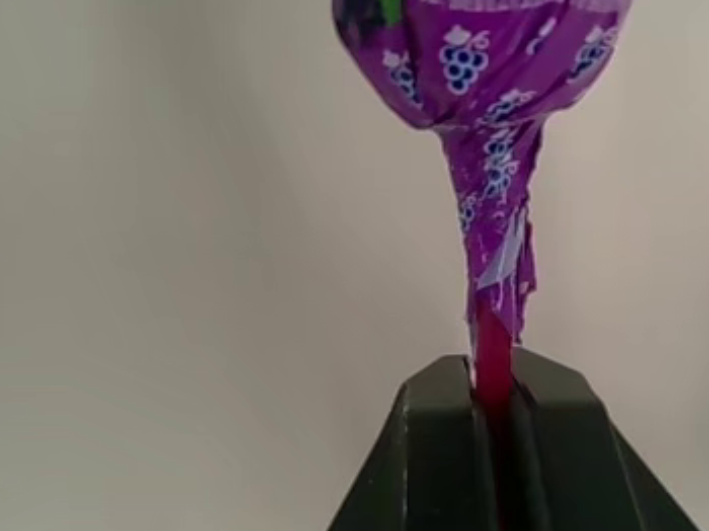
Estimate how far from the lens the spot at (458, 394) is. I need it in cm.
7.8 cm

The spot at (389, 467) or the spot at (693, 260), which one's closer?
The spot at (389, 467)

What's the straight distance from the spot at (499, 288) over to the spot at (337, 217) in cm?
4.1 cm

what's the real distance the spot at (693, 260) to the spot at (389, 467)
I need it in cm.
6.5 cm

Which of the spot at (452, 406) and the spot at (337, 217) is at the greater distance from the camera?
The spot at (337, 217)

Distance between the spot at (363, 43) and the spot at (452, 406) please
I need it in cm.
3.4 cm

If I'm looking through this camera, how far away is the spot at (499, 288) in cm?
7.9 cm

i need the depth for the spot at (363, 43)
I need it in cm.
7.3 cm

